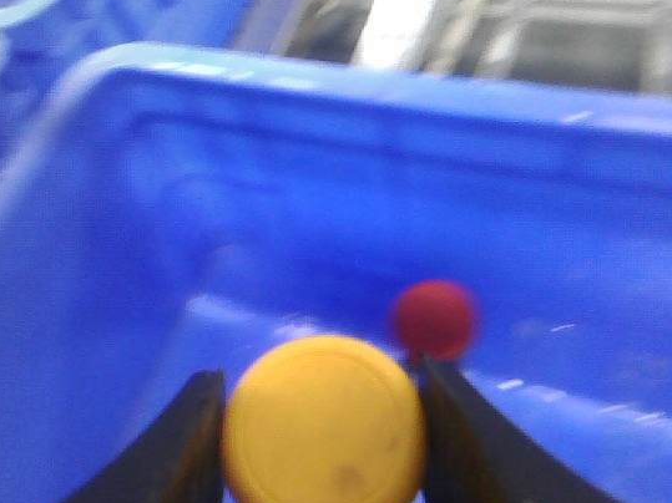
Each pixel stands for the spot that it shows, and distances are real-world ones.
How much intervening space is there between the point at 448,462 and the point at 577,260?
0.589 feet

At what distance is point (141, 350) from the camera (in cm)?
33.2

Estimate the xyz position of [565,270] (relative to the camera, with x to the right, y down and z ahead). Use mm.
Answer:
(97, 8, 263)

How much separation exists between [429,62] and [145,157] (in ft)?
0.76

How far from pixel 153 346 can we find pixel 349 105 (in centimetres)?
19.5

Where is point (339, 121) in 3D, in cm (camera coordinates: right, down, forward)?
(0.1, -4.8, 22.5)

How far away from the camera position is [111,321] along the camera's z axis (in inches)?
11.95

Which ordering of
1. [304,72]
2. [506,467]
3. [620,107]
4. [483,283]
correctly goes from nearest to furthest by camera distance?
[506,467], [620,107], [304,72], [483,283]

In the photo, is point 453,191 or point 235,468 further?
point 453,191

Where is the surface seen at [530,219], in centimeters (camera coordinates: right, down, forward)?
(7.5, -1.2, 23.8)

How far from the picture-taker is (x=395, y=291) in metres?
0.34

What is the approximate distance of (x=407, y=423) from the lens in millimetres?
97

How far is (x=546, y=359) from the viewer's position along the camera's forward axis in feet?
1.02

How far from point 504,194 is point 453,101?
42 mm

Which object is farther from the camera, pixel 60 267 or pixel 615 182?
pixel 60 267

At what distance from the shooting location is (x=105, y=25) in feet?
1.10

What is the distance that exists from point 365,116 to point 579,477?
0.531ft

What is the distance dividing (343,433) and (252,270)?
278 millimetres

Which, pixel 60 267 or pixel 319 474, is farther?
pixel 60 267

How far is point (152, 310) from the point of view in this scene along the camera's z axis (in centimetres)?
33.5

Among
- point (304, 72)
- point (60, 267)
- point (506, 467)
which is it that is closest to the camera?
point (506, 467)

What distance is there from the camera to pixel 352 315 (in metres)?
0.34

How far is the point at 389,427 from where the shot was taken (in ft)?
0.31
